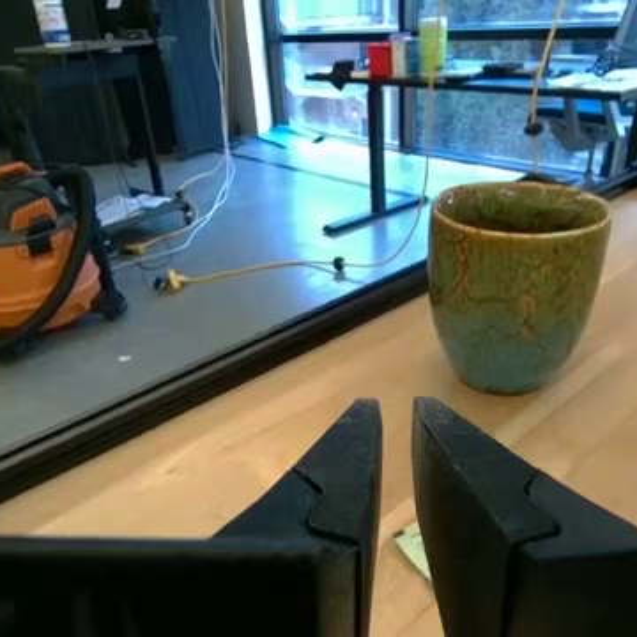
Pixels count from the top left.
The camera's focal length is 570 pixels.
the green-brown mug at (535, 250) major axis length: 13 cm
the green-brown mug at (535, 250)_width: 9 cm
